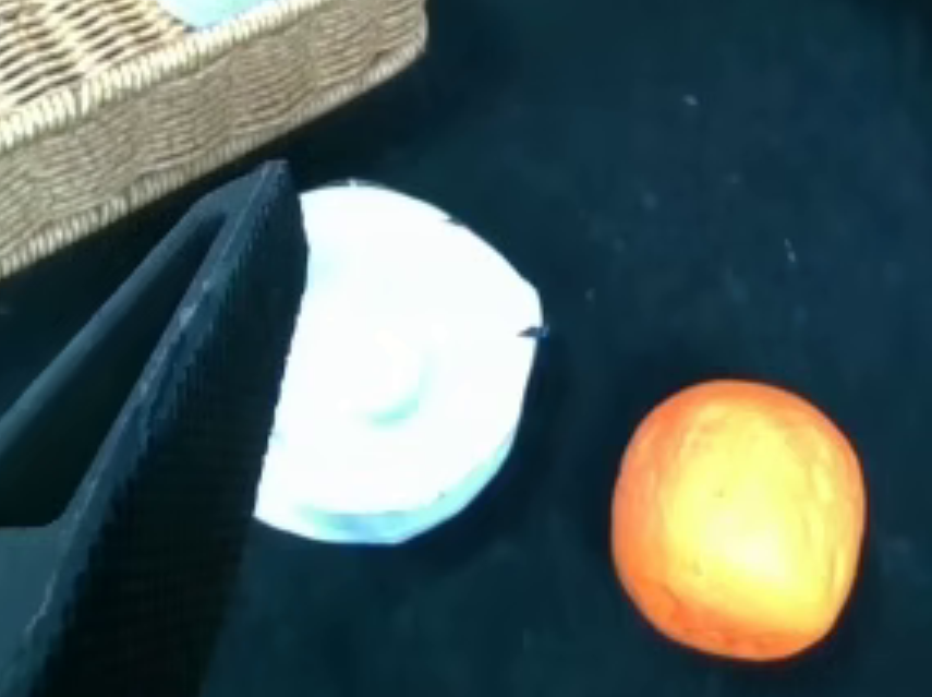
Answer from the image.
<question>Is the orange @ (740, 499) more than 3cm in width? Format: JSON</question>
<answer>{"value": true}</answer>
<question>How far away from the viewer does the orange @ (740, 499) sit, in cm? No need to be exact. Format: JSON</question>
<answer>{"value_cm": 27}</answer>
